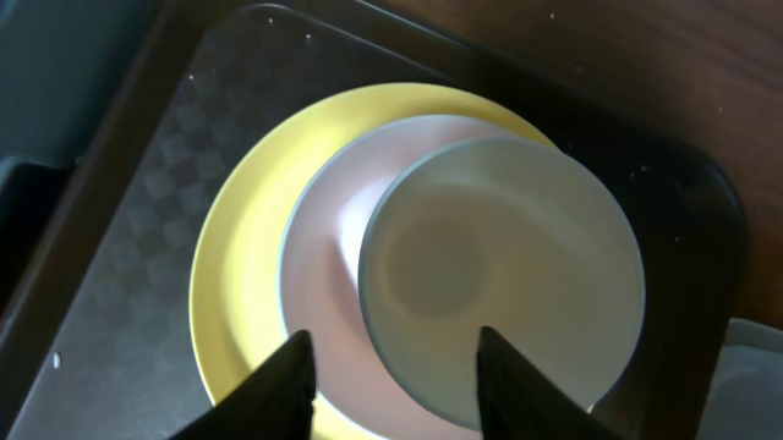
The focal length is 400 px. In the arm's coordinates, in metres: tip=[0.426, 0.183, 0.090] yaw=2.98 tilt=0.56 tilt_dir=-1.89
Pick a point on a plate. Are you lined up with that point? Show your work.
Plate: pixel (237, 330)
Going straight down, the gripper lands at: (369, 316)
Gap right in the image: about -0.058 m
Gap up in the image: about -0.005 m
Image right, in the arm's axes = (cos(yaw), sin(yaw)) = (cos(2.98), sin(2.98)) = (-0.987, 0.161)
Image up, in the arm's axes = (-sin(yaw), cos(yaw)) = (-0.161, -0.987)
Move = gap right * image right + gap up * image up = -0.058 * (-0.987, 0.161) + (-0.005) * (-0.161, -0.987) = (0.058, -0.004) m
Target = tip + move = (0.426, 0.183) + (0.058, -0.004) = (0.484, 0.179) m
Length of the move = sqrt(0.058^2 + (-0.004)^2) = 0.058 m
Lined up (within 0.02 m)? 0.058 >= 0.02, so no
